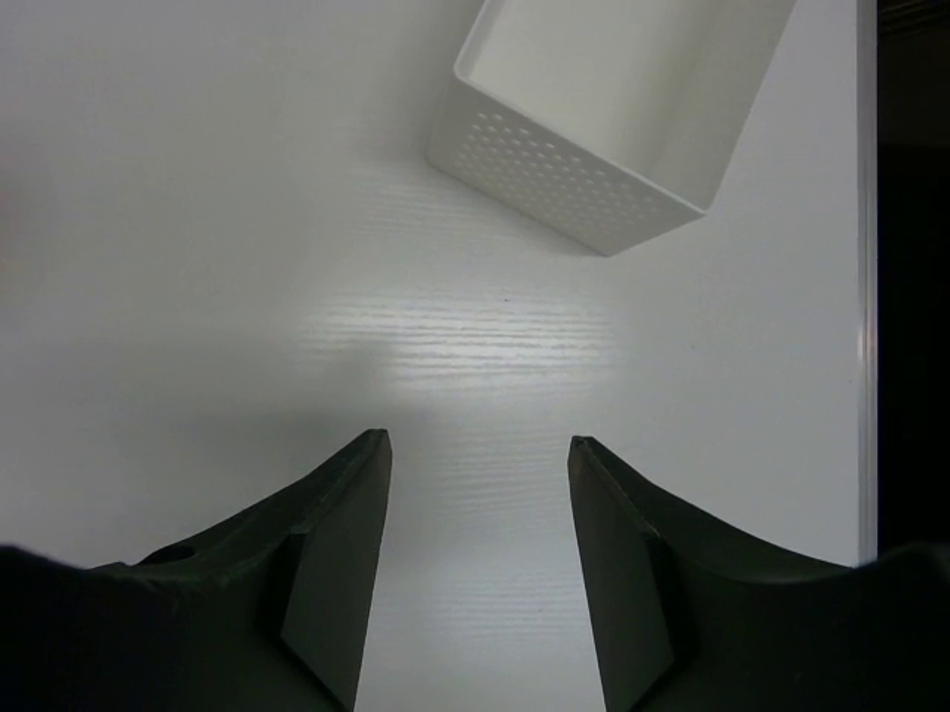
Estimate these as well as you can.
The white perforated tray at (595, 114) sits 25.7 cm from the gripper's fingertips.
